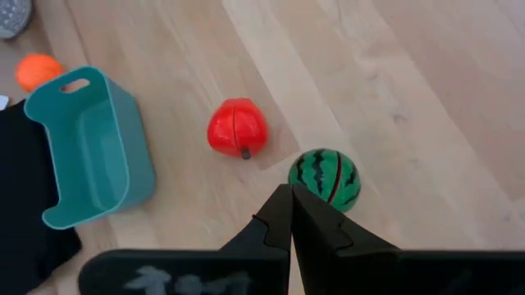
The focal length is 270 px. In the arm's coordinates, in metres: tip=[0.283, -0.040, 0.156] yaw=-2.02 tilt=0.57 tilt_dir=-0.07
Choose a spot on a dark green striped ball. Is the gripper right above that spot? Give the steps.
Dark green striped ball: at (326, 178)
Where the gripper would land: (311, 192)
Error right in the picture ≈ 0.014 m
Error up in the picture ≈ 0.011 m
Picture right, in the arm's axes = (cos(yaw), sin(yaw)) = (cos(-2.02), sin(-2.02)) = (-0.434, -0.901)
Picture up, in the arm's axes = (-sin(yaw), cos(yaw)) = (0.901, -0.434)
Move = error right × picture right + error up × picture up = 0.014 × (-0.434, -0.901) + 0.011 × (0.901, -0.434) = (0.004, -0.017) m
New position = tip + move = (0.283, -0.040) + (0.004, -0.017) = (0.287, -0.057) m
Length of the move = √(0.004² + (-0.017)²) = 0.017 m
Lined up (within 0.02 m)? 0.017 < 0.02, so yes
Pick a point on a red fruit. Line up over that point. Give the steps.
Red fruit: at (236, 129)
Where the gripper would land: (311, 192)
Error right in the picture ≈ -0.061 m
Error up in the picture ≈ 0.056 m
Picture right, in the arm's axes = (cos(yaw), sin(yaw)) = (cos(-2.02), sin(-2.02)) = (-0.434, -0.901)
Picture up, in the arm's axes = (-sin(yaw), cos(yaw)) = (0.901, -0.434)
Move = error right × picture right + error up × picture up = -0.061 × (-0.434, -0.901) + 0.056 × (0.901, -0.434) = (0.077, 0.031) m
New position = tip + move = (0.283, -0.040) + (0.077, 0.031) = (0.360, -0.009) m
Length of the move = √(0.077² + 0.031²) = 0.083 m
Already lined up (within 0.02 m)? 0.083 ≥ 0.02, so no
